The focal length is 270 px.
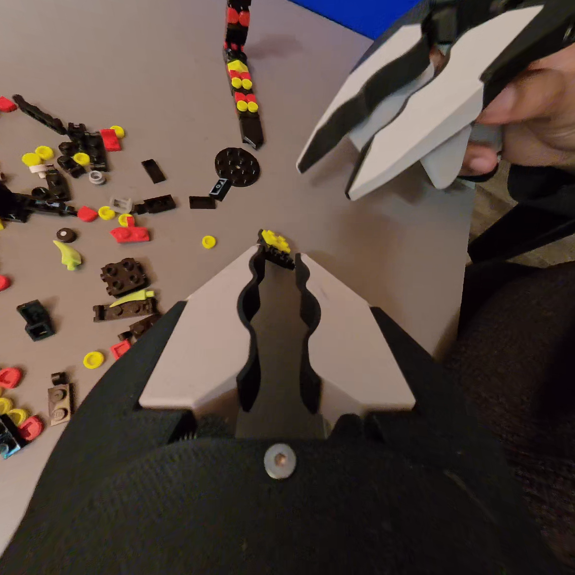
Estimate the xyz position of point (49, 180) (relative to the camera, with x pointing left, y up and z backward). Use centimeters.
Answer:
(13.1, 5.9, -14.5)

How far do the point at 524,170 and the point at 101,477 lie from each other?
310 millimetres

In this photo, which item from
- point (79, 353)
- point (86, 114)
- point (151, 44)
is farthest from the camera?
point (151, 44)

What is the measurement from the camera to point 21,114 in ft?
0.509

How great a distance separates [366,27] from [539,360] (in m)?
0.360

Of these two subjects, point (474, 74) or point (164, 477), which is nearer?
point (164, 477)

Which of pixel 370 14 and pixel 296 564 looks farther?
pixel 370 14

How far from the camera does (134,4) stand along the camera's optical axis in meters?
0.208

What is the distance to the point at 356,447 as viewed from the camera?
5.3cm

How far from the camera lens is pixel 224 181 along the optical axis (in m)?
0.178

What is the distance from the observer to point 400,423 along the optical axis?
6.1 cm

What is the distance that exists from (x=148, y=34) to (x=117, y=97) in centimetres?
7.3

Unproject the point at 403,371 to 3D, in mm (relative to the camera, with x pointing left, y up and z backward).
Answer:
(-31, -22, -73)

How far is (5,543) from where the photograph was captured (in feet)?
0.345

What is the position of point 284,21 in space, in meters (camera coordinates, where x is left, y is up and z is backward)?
(0.003, 0.268, -0.260)

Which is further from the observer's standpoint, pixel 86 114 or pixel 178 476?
pixel 86 114

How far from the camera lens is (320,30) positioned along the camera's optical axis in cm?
27.4

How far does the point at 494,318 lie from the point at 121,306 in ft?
0.759

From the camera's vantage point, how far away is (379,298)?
19.3 centimetres

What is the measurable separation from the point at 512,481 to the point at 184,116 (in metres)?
0.243

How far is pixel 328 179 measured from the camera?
0.699 ft

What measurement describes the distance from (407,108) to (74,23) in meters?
0.245

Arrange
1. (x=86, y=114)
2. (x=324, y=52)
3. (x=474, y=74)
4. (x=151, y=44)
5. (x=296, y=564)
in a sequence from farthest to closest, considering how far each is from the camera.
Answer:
(x=324, y=52) → (x=151, y=44) → (x=86, y=114) → (x=474, y=74) → (x=296, y=564)
